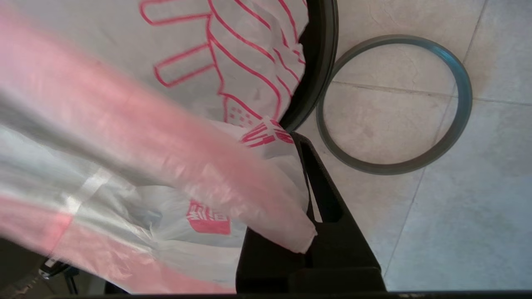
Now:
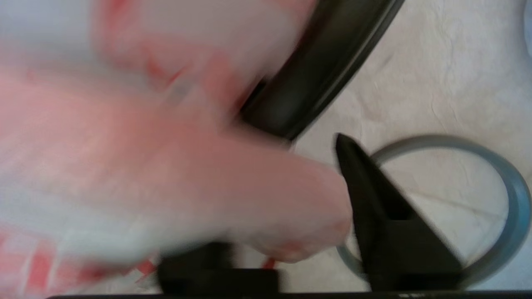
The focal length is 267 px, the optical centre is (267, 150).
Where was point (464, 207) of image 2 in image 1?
[420, 93]
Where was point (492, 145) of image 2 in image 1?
[428, 35]
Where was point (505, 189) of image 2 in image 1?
[450, 71]
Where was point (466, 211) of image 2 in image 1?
[422, 96]
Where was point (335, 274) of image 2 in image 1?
[331, 168]
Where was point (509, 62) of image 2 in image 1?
out of view
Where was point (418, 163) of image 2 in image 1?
[372, 63]
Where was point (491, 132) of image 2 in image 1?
[423, 24]
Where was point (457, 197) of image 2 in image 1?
[412, 85]
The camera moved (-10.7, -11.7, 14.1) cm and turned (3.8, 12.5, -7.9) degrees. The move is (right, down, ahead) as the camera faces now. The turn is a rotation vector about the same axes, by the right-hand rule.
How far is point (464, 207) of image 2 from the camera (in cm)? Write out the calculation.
Match in image 1: (420, 93)
Lens distortion: small
With the camera's turn undone = (420, 93) rotated by (-3.8, -12.5, 7.9) degrees = (354, 131)
Disparity in x = 354 - 464 = -110 px
Pixels from centre = 354 - 267 = 87 px
Depth = (focal length * move right - pixels from centre * move ahead) / disparity = (267 * (-10.7) - 87 * 14.1) / (-110) = (-2856.9 - 1226.7) / (-110) = -4083.6 / (-110) = 37.1 cm
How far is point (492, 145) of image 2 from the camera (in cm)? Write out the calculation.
Match in image 1: (428, 35)
Lens distortion: small
With the camera's turn undone = (428, 35) rotated by (-3.8, -12.5, 7.9) degrees = (365, 82)
Disparity in x = 365 - 492 = -127 px
Pixels from centre = 365 - 267 = 98 px
Depth = (focal length * move right - pixels from centre * move ahead) / disparity = (267 * (-10.7) - 98 * 14.1) / (-127) = (-2856.9 - 1381.8) / (-127) = -4238.7 / (-127) = 33.4 cm
